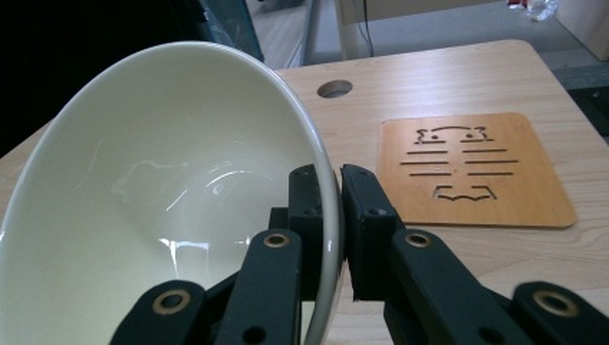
Tell me how far into the scene the spot at 22,292 sits, measured from the camera.
[a] 0.132m
[b] 0.274m
[a] 0.132m
Tell me how far into the scene the cream ceramic bowl at pixel 165,187 sits, measured from the camera.
[a] 0.275m
[b] 0.177m
[c] 0.427m
[d] 0.114m
[b] 0.177m
Tell me how far into the scene the orange wooden trivet at pixel 471,168 sits, measured from the camera.
[a] 0.425m
[b] 0.269m
[b] 0.269m
Tell me how far into the scene the spot at 226,237 sits, measured from the camera.
[a] 0.037m
[b] 0.353m
[c] 0.166m
[d] 0.078m
[c] 0.166m
Tell me how far into the scene the spot at 582,197 sits, measured from the camera.
[a] 2.261m
[b] 1.055m
[c] 0.492m
[d] 0.230m
[d] 0.230m
Tell me how far into the scene the spot at 359,128 sits, measured from the camera.
[a] 0.623m
[b] 0.353m
[b] 0.353m
Compute the depth of the spot at 84,321 in camera coordinates.
[a] 0.224m
[b] 0.152m
[b] 0.152m
Tell me the distance from the viewpoint to the spot at 114,102.
[a] 0.298m
[b] 0.156m
[b] 0.156m
